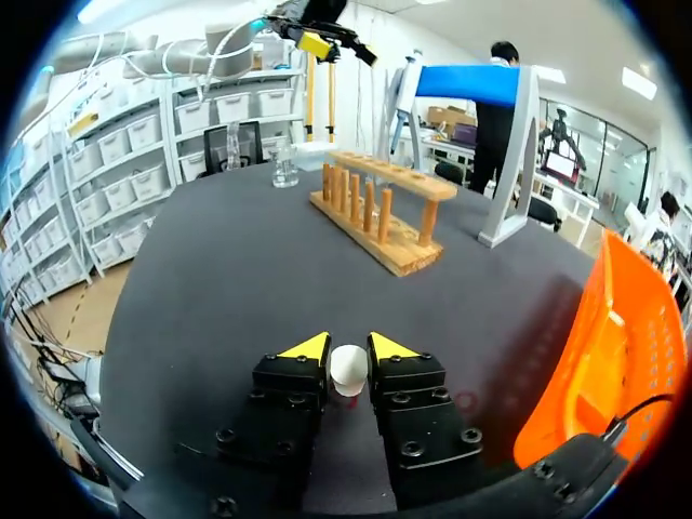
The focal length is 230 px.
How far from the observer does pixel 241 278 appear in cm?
21.7

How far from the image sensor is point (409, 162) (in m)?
2.837

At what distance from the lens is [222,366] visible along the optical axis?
13.3cm

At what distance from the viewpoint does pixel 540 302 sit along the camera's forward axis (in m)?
0.178

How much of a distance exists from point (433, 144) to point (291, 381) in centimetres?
221.2

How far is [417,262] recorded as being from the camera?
8.92 inches

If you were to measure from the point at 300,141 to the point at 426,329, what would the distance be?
2358mm

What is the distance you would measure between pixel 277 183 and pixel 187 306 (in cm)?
35.0

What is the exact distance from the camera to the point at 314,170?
0.591 m

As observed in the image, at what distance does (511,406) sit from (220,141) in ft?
6.218

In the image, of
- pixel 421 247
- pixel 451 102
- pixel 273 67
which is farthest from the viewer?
pixel 451 102

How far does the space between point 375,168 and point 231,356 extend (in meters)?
0.242

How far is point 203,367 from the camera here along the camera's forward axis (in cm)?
12.9

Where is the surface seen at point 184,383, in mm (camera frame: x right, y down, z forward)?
(-122, 96, 114)

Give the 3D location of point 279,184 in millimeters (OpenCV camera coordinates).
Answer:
(-153, -148, 462)

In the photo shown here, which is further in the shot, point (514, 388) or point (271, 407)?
point (514, 388)

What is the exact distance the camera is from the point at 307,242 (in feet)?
0.905

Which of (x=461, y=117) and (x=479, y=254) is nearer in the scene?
(x=479, y=254)

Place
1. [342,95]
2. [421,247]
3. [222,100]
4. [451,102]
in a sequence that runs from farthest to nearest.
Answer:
[451,102] → [342,95] → [222,100] → [421,247]

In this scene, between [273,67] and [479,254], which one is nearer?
[479,254]

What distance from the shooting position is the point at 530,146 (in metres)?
0.249

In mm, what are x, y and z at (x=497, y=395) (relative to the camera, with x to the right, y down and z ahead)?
(103, 99, 111)

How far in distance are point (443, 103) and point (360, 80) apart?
1.617m
